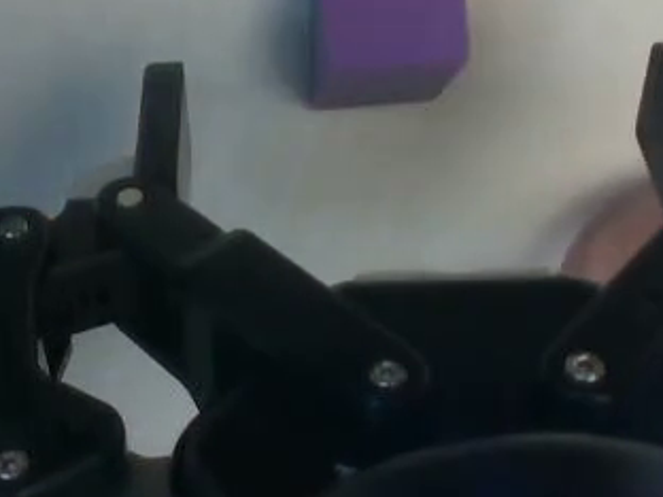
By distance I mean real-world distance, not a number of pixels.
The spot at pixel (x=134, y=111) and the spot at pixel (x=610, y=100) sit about 4.3 in from each other.
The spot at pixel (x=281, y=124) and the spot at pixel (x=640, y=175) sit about 3.5 in from each other.
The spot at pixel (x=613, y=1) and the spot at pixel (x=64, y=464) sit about 7.4 in from each other.
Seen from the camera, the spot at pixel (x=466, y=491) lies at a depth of 4.6 in.
